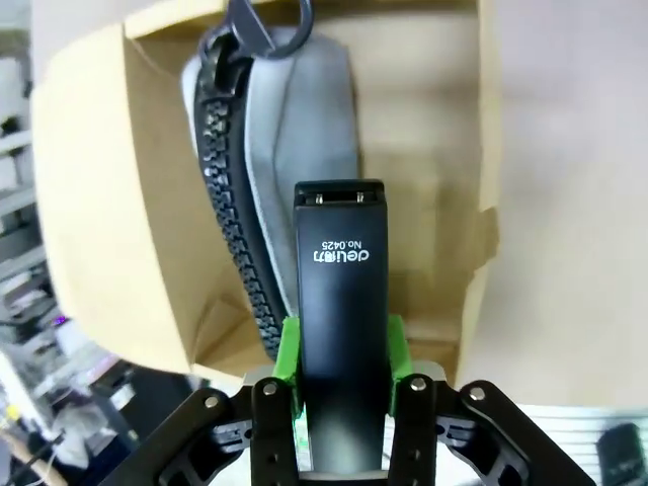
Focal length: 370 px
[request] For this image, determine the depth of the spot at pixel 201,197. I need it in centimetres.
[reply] approx. 25.0 centimetres
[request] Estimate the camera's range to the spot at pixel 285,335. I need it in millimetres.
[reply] approx. 135 millimetres
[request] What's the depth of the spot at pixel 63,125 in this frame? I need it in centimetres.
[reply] approx. 20.7 centimetres
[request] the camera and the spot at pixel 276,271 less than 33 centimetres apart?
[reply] yes
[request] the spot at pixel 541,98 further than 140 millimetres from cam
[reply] yes
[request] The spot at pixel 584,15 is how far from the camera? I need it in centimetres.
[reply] approx. 14.3 centimetres
